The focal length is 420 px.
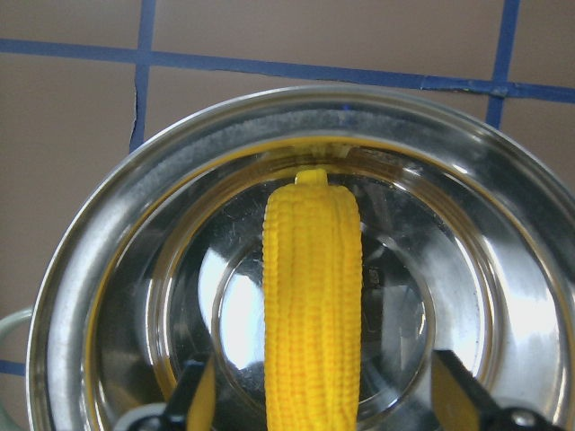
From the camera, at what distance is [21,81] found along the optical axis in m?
0.296

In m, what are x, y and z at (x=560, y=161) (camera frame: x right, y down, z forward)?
(0.178, -0.037, 0.272)

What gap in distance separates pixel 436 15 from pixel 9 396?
1.348 feet

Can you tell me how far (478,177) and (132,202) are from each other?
134 millimetres

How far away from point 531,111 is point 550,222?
151 mm

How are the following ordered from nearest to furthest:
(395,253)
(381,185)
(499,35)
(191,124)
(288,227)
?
(191,124), (288,227), (381,185), (395,253), (499,35)

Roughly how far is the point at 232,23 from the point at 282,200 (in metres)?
0.154

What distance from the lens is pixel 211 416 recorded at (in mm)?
154

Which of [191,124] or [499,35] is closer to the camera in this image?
[191,124]

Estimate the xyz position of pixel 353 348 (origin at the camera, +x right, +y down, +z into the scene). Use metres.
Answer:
(0.032, 0.064, 0.203)

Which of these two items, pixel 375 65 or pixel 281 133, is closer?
pixel 281 133

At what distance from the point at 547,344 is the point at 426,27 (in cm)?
20.3

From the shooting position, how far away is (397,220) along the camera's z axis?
0.769ft

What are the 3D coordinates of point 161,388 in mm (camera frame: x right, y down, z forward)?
(-70, 94, 229)

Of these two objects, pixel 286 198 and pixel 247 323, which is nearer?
pixel 286 198

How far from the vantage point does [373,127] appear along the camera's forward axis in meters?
0.159

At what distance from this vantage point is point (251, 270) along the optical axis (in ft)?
0.831

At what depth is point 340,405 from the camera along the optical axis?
0.661 ft

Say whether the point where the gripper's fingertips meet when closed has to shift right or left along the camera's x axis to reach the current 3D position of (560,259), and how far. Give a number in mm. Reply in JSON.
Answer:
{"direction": "right", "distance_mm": 89}

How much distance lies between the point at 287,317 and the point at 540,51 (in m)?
0.235

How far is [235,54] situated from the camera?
283 millimetres

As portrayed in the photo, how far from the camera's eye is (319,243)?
0.640ft

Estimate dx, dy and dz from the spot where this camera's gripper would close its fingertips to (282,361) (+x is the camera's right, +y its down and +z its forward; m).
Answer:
(-0.015, 0.012, 0.040)

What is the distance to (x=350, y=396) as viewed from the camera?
204 mm

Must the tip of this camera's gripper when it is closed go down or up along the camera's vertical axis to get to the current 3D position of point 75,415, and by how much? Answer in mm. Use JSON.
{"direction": "down", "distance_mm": 24}

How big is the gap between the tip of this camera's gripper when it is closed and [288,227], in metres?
0.064

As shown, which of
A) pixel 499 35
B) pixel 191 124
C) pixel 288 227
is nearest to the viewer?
pixel 191 124
